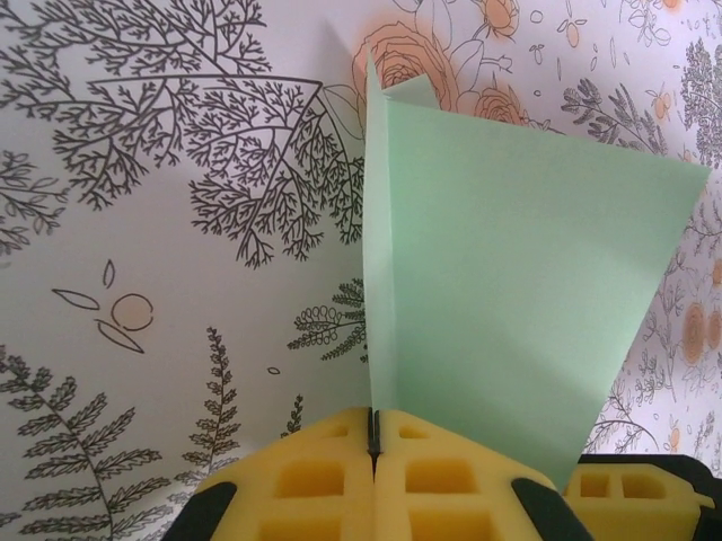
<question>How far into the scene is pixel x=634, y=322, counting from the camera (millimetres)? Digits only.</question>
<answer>99</answer>
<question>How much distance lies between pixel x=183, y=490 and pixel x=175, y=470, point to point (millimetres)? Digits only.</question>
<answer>5</answer>
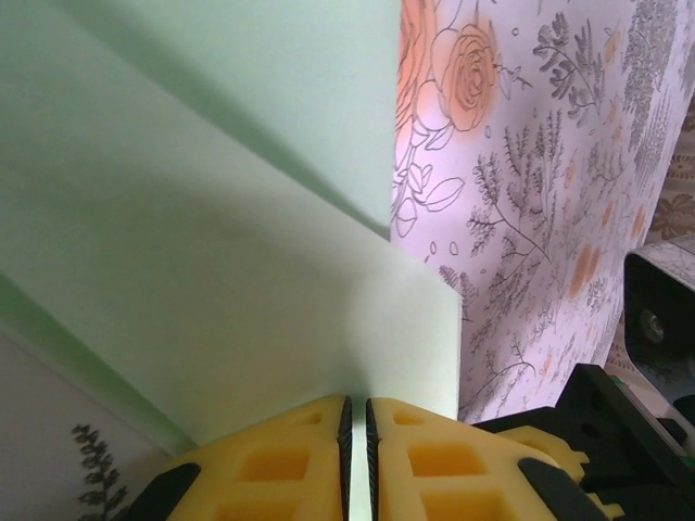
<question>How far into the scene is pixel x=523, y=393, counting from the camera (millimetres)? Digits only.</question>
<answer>259</answer>
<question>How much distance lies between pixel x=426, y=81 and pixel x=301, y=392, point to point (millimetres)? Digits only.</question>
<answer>75</answer>
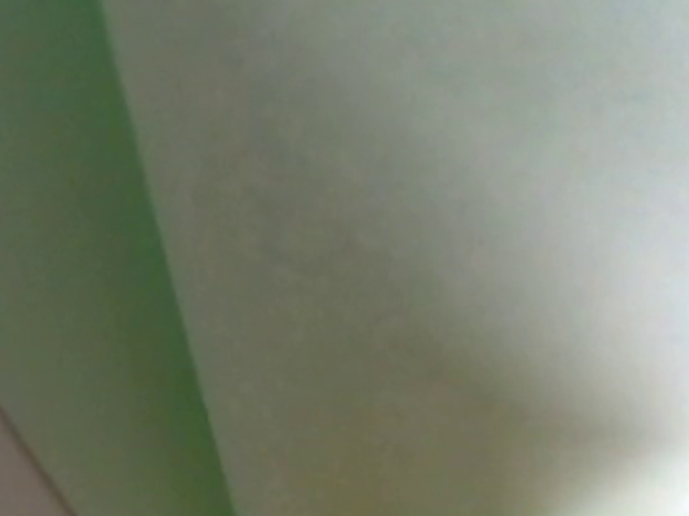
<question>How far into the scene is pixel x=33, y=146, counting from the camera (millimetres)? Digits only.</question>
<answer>71</answer>
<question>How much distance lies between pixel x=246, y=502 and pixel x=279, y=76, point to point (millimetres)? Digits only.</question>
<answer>37</answer>
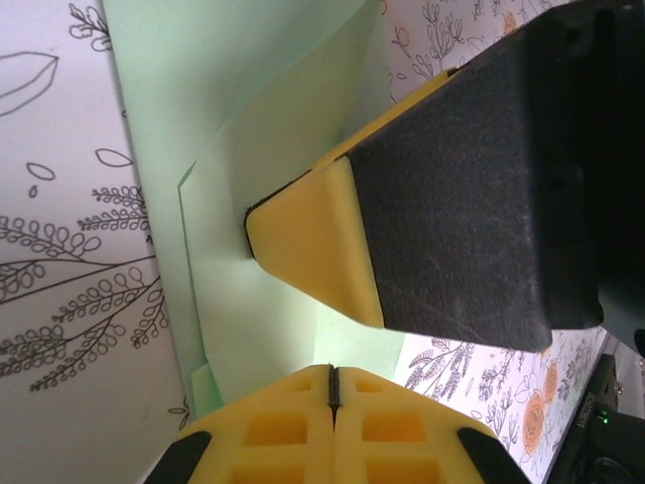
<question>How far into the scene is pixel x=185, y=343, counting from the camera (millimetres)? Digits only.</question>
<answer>92</answer>
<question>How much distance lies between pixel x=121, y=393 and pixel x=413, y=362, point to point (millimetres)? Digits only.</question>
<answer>112</answer>
